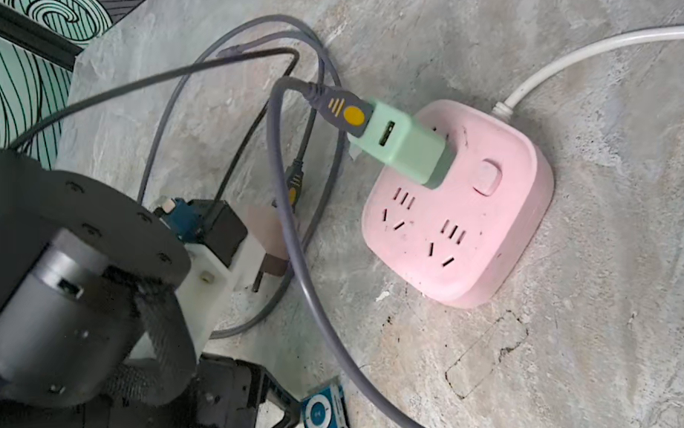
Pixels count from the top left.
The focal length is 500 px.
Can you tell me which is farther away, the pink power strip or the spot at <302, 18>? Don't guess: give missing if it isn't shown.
The spot at <302, 18>.
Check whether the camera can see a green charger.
Yep.
